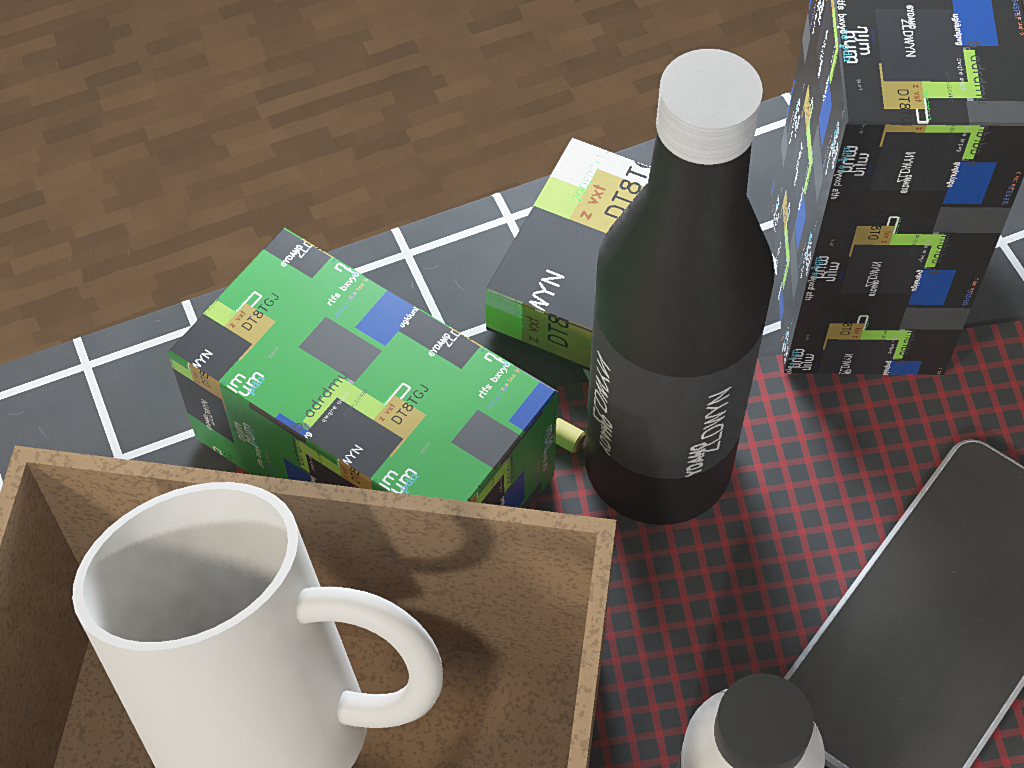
The image puts the box near column 359, row 388 at a depth of 65.8 centimeters.
Between the mug near column 251, row 662 and the spot at pixel column 506, row 640, the one that comes first in depth is the mug near column 251, row 662.
Relative to the camera, the bottle near column 681, row 303 sits at a depth of 57.7 centimeters.
The range from the camera to the spot at pixel column 355, row 606 is 50.1 centimeters.
